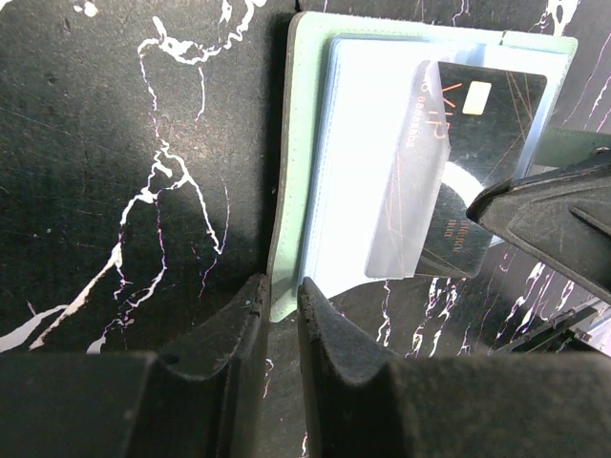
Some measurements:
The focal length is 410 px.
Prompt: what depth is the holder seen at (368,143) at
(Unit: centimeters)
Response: 13.7 centimeters

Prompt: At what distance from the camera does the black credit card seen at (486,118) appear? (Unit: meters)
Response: 0.153 meters

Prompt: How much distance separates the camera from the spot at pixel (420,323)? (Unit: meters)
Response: 0.245 meters

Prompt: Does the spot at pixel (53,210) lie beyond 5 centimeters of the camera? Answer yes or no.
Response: yes

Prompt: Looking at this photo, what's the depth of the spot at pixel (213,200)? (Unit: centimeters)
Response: 12.3 centimeters

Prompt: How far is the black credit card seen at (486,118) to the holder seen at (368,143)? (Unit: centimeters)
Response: 5.0 centimeters

